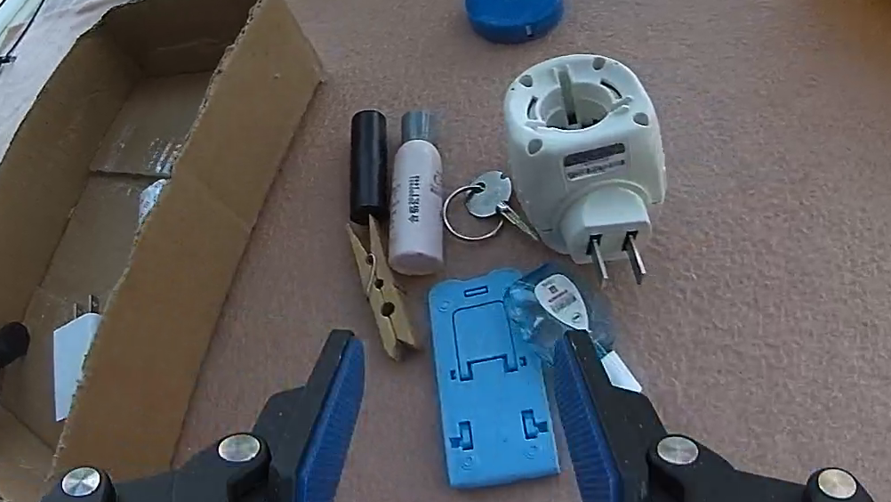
If this image had been mistakenly mirrored left-to-right, on which side of the wooden clothespin would the blue round disc appear, left or right?
=> left
If the camera pans steadily, which direction, right or left, makes the white plug adapter drop out of view soonest?
=> left
Of the blue round disc or the black cylinder at (369,162), which one would someone be wrong to call the one on the right in this photo?
=> the black cylinder
From the viewpoint of someone looking back toward the camera, is the black cylinder at (369,162) left of the white plug adapter?
=> no
